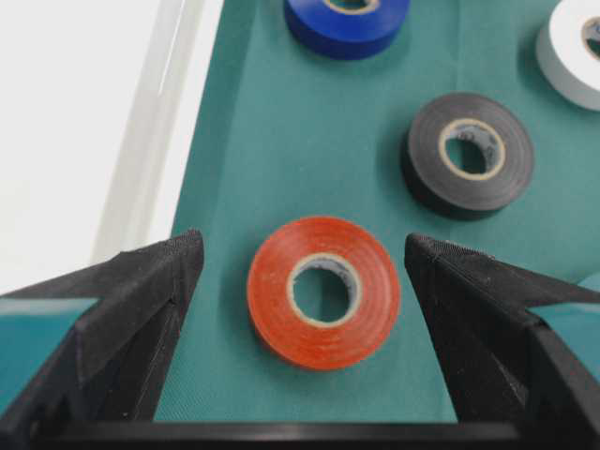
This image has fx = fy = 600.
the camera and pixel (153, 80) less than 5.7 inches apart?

No

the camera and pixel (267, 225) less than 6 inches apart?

No

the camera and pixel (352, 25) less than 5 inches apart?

No

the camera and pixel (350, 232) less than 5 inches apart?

No

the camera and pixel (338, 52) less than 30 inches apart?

Yes

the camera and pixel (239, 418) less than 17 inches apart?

Yes

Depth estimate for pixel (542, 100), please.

Pixel (542, 100) sits 14.1 inches from the camera.

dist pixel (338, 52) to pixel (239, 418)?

The direct distance between pixel (338, 52) and pixel (239, 418) works out to 8.2 inches.

